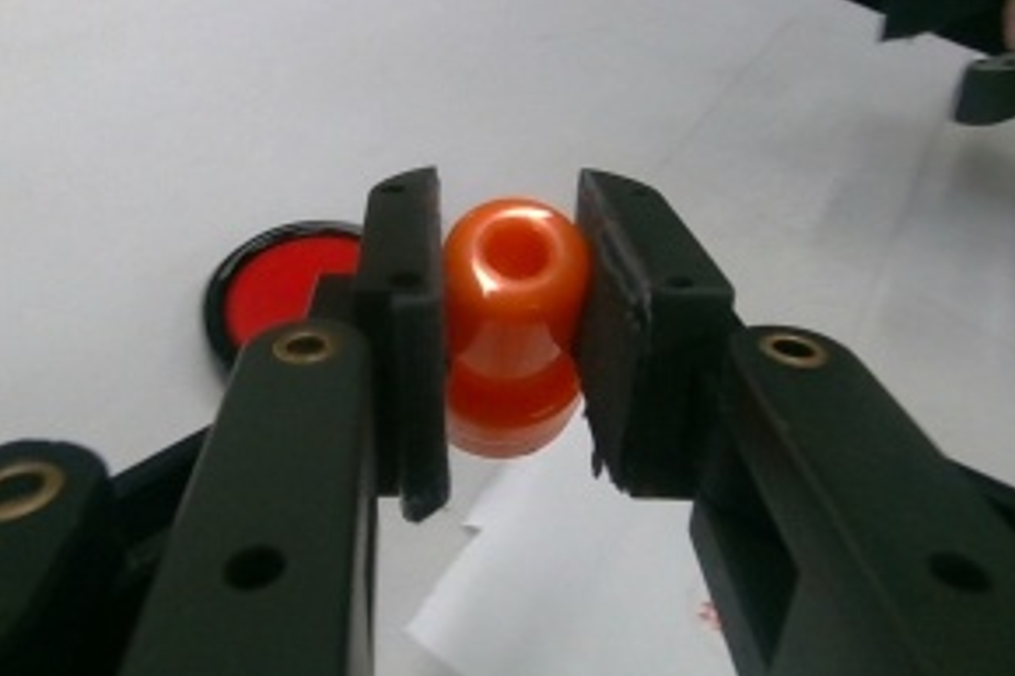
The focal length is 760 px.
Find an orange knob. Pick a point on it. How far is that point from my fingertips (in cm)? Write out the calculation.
Where the fingertips would meet: pixel (488, 275), depth: about 10.8 cm
Orange knob: pixel (512, 246), depth: about 10.1 cm
Ahead = object depth - fingertip depth = 10.1 - 10.8 = -0.7 cm
Right of the fingertips: about 0.3 cm
Down from the fingertips: about -0.4 cm
Total distance = sqrt(ahead^2 + right^2 + down^2) = sqrt((-0.7)^2 + 0.3^2 + (-0.4)^2) = 0.9 cm
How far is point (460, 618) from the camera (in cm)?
17.5
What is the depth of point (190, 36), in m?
0.311
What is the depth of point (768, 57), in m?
0.388
